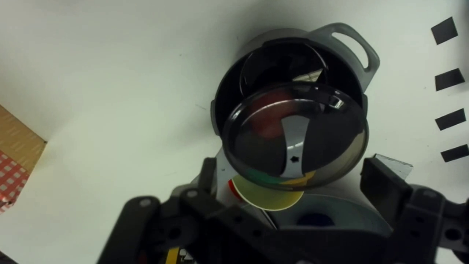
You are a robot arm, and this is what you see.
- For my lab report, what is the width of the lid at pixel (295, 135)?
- Probably around 10.8 cm.
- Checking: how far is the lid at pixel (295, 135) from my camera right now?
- Approximately 19.5 cm.
